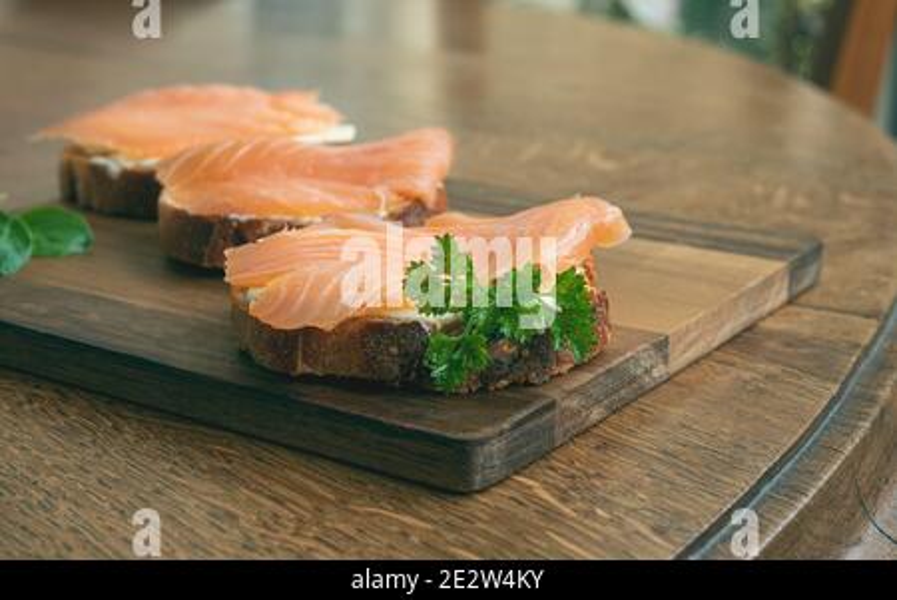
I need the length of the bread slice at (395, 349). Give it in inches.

I'd say 3.9 inches.

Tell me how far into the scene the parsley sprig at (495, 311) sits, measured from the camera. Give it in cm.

About 67.5 centimeters.

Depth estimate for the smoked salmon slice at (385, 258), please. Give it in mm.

It's roughly 696 millimeters from the lens.

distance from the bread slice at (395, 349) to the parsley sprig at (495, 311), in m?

Roughly 0.031 meters in a straight line.

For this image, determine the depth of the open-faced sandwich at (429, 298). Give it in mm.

Somewhere near 675 millimeters.

